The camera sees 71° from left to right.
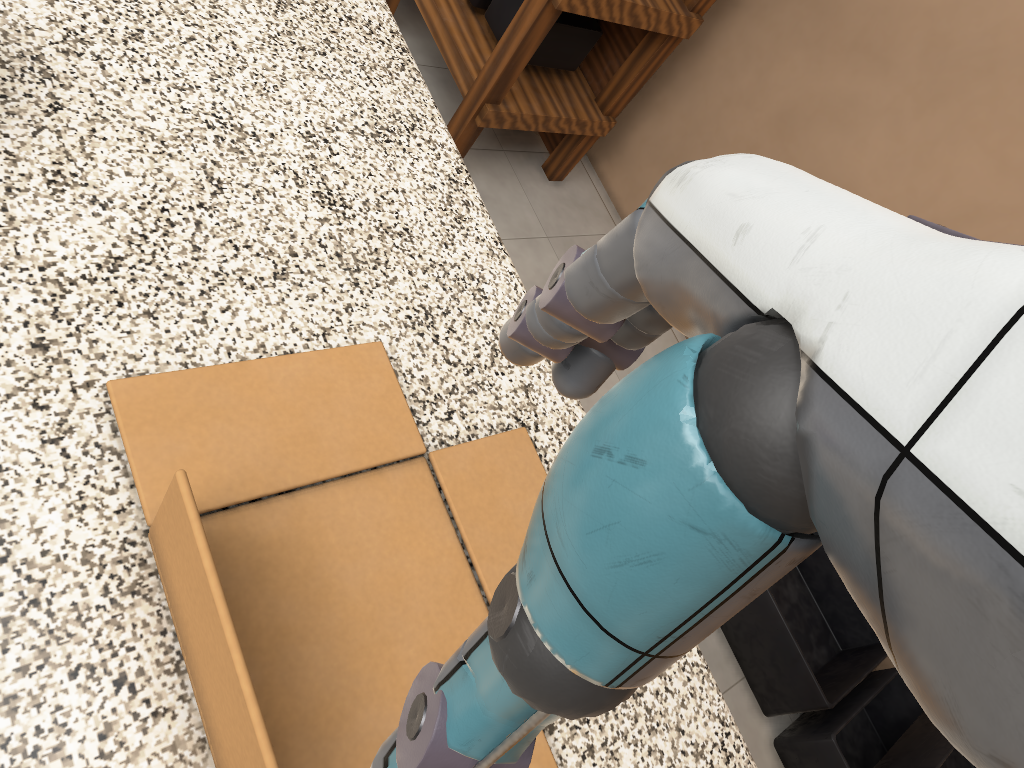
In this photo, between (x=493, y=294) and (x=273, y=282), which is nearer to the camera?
(x=273, y=282)

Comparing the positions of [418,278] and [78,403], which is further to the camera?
[418,278]

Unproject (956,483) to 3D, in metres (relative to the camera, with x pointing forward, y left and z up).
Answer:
(0.068, -0.042, -0.009)

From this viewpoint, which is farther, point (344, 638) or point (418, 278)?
point (418, 278)

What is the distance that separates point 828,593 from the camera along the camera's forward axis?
7.506 feet

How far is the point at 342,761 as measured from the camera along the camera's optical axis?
0.47 metres

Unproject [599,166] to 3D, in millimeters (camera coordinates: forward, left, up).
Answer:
(2824, -345, 858)

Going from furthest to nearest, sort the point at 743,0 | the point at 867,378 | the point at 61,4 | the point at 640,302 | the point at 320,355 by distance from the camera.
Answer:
the point at 743,0, the point at 61,4, the point at 320,355, the point at 640,302, the point at 867,378

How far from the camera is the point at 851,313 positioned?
87 mm

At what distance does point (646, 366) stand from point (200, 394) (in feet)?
1.60

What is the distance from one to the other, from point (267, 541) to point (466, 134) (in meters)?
1.89

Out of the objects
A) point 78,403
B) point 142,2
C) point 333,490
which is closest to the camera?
point 78,403

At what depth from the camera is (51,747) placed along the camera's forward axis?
0.40m

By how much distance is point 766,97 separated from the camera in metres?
2.26

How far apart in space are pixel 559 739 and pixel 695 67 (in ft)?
7.81

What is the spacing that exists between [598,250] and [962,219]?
6.968 feet

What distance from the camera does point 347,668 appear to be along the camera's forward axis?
49.8 centimetres

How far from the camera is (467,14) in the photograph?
7.409 feet

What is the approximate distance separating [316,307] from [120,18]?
1.095 feet

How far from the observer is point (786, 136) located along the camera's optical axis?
223.0cm

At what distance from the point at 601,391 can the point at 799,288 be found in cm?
219.8

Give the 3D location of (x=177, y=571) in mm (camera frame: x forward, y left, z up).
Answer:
(427, 199, -112)

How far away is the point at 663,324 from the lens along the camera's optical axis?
0.764 ft
